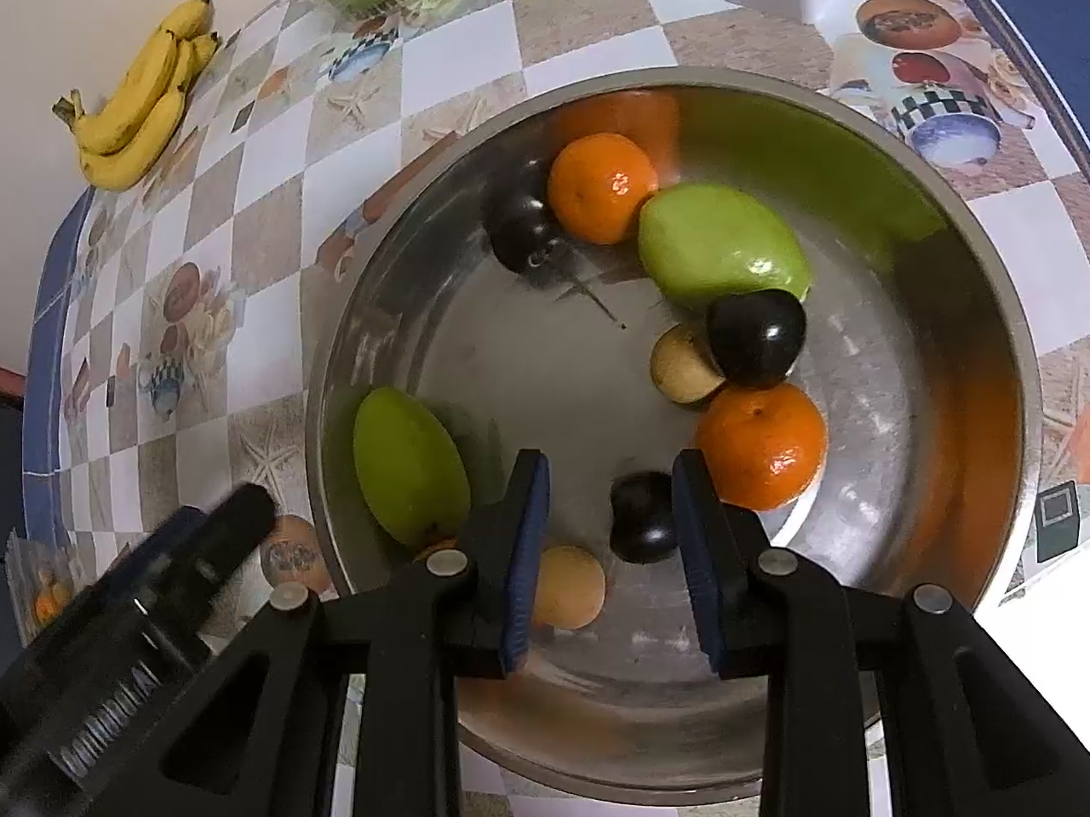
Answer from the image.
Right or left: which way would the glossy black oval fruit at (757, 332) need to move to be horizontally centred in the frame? left
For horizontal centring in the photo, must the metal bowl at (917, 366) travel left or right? left
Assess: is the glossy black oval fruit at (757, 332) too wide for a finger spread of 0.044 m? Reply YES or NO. NO.
